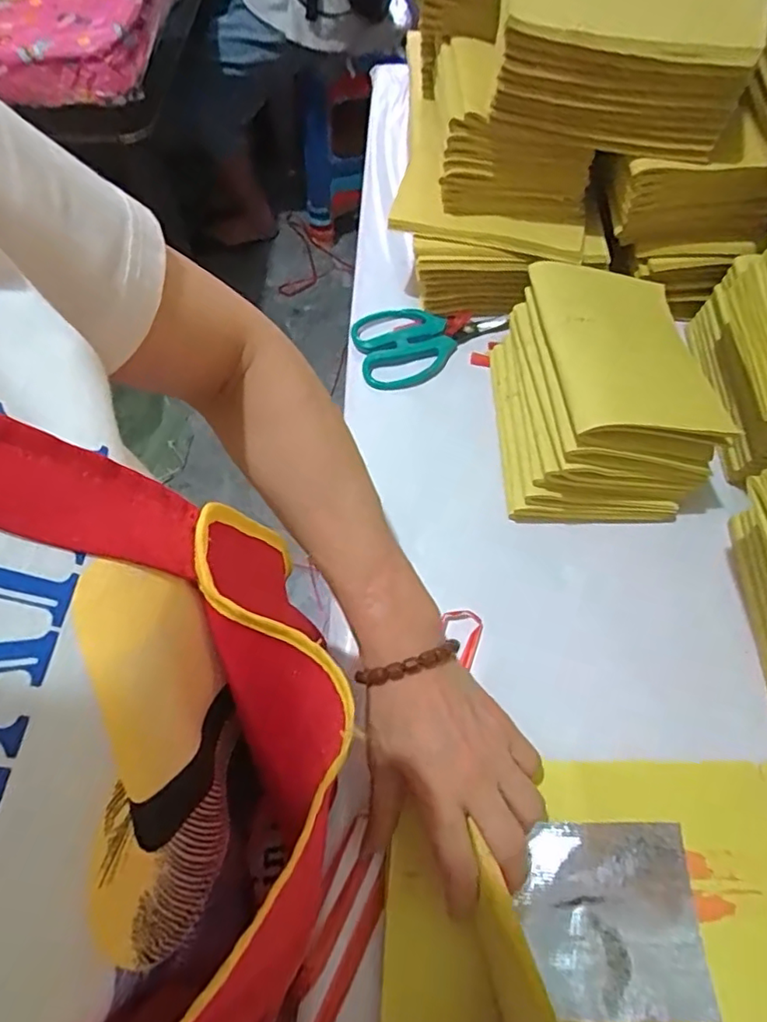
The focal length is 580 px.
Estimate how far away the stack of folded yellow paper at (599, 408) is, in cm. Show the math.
Endpoints: (609, 271), (609, 522)
True size ~ 18.6 cm
Apparent size = 522 - 271 = 251 px
Depth = focal length * true size / apparent size = 580 * 18.6 / 251 = 43.0 cm
